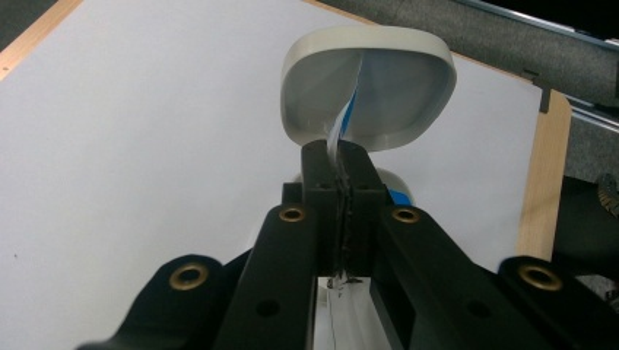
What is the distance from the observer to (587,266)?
304 millimetres

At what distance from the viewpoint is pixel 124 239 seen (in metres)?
0.257

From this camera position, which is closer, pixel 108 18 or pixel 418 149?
pixel 418 149

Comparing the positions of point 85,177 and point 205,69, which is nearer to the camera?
point 85,177

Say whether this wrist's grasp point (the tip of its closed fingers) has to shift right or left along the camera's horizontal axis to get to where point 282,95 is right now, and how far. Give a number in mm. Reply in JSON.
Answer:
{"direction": "left", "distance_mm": 22}

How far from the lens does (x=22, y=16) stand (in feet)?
3.807

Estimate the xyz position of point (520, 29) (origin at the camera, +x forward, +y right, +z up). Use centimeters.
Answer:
(123.9, 83.2, 57.4)

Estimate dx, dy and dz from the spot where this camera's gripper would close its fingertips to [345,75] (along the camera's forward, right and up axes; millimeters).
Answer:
(19, 5, 43)

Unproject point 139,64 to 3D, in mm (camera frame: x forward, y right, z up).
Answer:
(324, -175, 114)

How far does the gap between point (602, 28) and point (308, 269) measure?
1.611 meters

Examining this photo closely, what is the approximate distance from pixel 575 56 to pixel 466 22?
429 millimetres

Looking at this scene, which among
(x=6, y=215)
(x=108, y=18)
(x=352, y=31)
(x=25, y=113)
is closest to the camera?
(x=352, y=31)

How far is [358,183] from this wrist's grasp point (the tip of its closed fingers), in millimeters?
21

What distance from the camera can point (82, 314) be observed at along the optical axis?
235mm

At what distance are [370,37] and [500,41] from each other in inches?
54.67

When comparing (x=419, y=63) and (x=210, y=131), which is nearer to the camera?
(x=419, y=63)

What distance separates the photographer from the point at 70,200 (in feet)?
0.875

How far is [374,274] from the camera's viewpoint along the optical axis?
87mm

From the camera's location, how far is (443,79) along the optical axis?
0.426ft

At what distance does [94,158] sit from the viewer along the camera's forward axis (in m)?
0.282

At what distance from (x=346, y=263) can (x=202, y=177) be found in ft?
0.720

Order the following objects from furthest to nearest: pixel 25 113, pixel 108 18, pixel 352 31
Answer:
1. pixel 108 18
2. pixel 25 113
3. pixel 352 31

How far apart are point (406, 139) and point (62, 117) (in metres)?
0.314

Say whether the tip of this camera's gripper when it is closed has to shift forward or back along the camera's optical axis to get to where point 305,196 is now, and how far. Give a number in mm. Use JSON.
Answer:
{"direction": "back", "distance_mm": 23}

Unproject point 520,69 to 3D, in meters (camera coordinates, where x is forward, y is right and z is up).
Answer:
(1.165, 0.782, 0.393)

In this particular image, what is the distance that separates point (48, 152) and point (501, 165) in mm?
421

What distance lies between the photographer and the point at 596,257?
30.1cm
